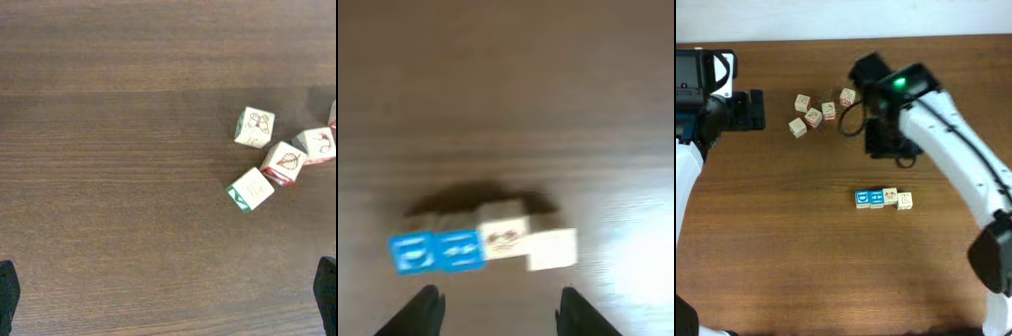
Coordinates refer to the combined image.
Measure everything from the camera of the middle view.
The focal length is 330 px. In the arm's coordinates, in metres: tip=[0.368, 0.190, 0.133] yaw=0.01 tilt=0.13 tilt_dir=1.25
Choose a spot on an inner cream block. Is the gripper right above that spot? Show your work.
Inner cream block: at (503, 241)
Spot straight below the gripper: (490, 169)
Offset right in the picture ~ 0.009 m
Offset up in the picture ~ -0.041 m
Picture right, in the arm's axes = (cos(yaw), sin(yaw)) = (cos(0.01), sin(0.01)) = (1.000, 0.010)
Picture up, in the arm's axes = (-sin(yaw), cos(yaw)) = (-0.010, 1.000)
Move = offset right * picture right + offset up * picture up = 0.009 * (1.000, 0.010) + (-0.041) * (-0.010, 1.000) = (0.009, -0.041) m
Goal = tip + move = (0.368, 0.190) + (0.009, -0.041) = (0.377, 0.149) m
Distance to move = sqrt(0.009**2 + (-0.041)**2) = 0.042 m
Lined up (within 0.02 m)? 0.042 >= 0.02, so no
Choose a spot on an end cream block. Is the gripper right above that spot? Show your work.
End cream block: at (552, 250)
Spot straight below the gripper: (490, 169)
Offset right in the picture ~ 0.042 m
Offset up in the picture ~ -0.047 m
Picture right, in the arm's axes = (cos(yaw), sin(yaw)) = (cos(0.01), sin(0.01)) = (1.000, 0.010)
Picture up, in the arm's axes = (-sin(yaw), cos(yaw)) = (-0.010, 1.000)
Move = offset right * picture right + offset up * picture up = 0.042 * (1.000, 0.010) + (-0.047) * (-0.010, 1.000) = (0.042, -0.047) m
Goal = tip + move = (0.368, 0.190) + (0.042, -0.047) = (0.410, 0.143) m
Distance to move = sqrt(0.042**2 + (-0.047)**2) = 0.063 m
Lined up (within 0.02 m)? 0.063 >= 0.02, so no
